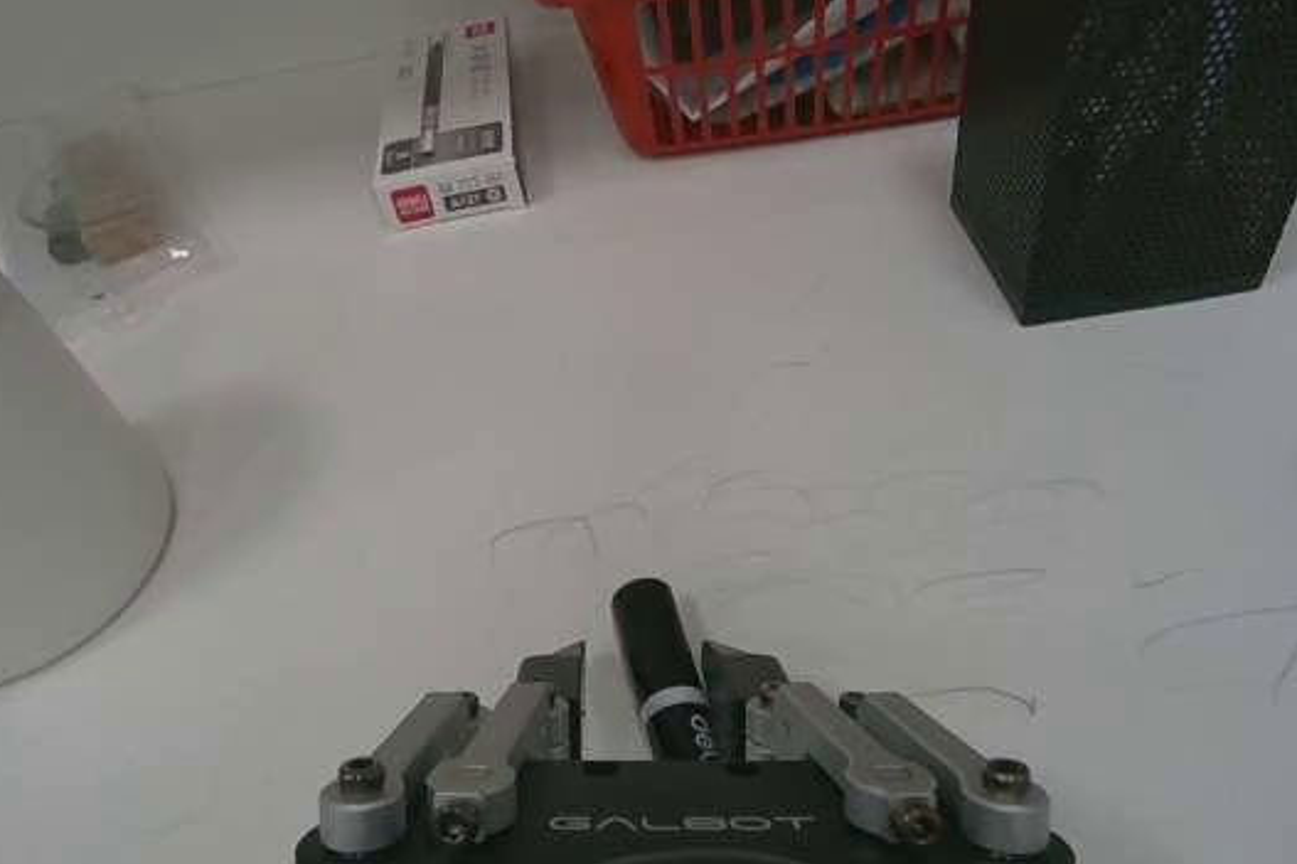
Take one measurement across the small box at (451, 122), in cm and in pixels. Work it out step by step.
Real size ≈ 5.6 cm
Edge pixels: (383, 131), (510, 116)
Size in pixels = √((510 − 383)² + (131 − 116)²) = 128 px
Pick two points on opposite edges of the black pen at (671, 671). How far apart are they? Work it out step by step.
Real size ≈ 1.4 cm
Edge pixels: (633, 682), (694, 665)
Size in pixels = √((694 − 633)² + (682 − 665)²) = 63 px
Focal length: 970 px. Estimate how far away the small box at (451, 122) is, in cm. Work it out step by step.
Distance = focal length × real size / size in pixels = 970 × 5.6 / 128 = 42.4 cm
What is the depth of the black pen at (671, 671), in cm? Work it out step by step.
Distance = focal length × real size / size in pixels = 970 × 1.4 / 63 = 21.6 cm
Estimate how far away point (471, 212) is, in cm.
38.8
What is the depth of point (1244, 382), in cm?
26.3
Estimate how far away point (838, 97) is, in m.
0.375
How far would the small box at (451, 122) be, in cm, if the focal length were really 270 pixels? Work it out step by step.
Distance = focal length × real size / size in pixels = 270 × 5.6 / 128 = 11.8 cm
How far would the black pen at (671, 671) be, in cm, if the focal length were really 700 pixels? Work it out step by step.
Distance = focal length × real size / size in pixels = 700 × 1.4 / 63 = 15.6 cm
